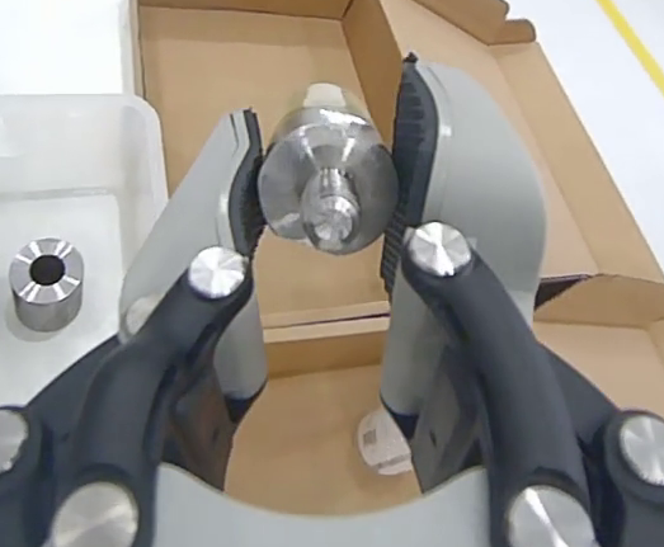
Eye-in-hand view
1. between the spot at pixel (187, 503) and the spot at pixel (10, 130) which is further from camera
The spot at pixel (10, 130).
2. between the spot at pixel (663, 133) and the spot at pixel (70, 179) which is further from camera
The spot at pixel (663, 133).
3. between the spot at pixel (42, 268) and the spot at pixel (301, 251) which is further from camera
The spot at pixel (301, 251).
